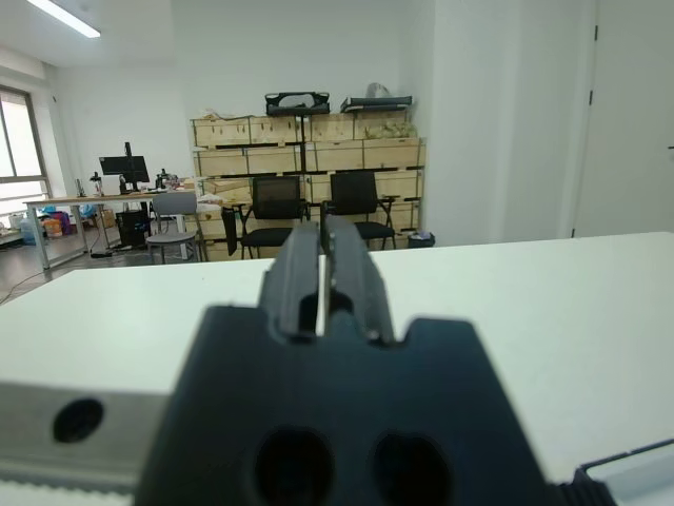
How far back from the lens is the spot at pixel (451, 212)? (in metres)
2.53 m
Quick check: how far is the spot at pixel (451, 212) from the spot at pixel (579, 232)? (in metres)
0.92 m
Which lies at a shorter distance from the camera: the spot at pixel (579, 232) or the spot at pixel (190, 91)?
the spot at pixel (579, 232)
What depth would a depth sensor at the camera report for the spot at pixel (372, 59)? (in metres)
2.79 m
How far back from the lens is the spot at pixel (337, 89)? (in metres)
2.85 m
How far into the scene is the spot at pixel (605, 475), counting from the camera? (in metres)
0.16 m
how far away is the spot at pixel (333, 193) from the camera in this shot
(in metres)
2.44 m
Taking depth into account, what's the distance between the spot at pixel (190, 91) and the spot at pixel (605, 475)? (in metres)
3.41 m
